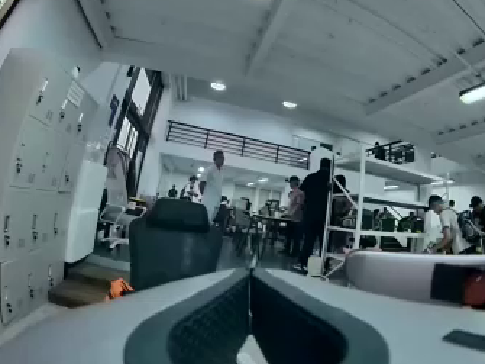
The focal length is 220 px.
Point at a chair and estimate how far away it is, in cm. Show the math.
Location: (173, 244)
Opposite edges: (129, 249), (217, 227)
Size in pixels = sqrt((217 - 129)^2 + (249 - 227)^2) = 91 px
True size: about 49.3 cm
Distance from the camera = focal length * true size / size in pixels = 220 * 49.3 / 91 = 119.2 cm
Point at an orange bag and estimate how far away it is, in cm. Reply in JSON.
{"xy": [120, 287], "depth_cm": 65.2}
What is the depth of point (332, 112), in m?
3.057
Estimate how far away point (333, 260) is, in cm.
266.4
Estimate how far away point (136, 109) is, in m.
4.633
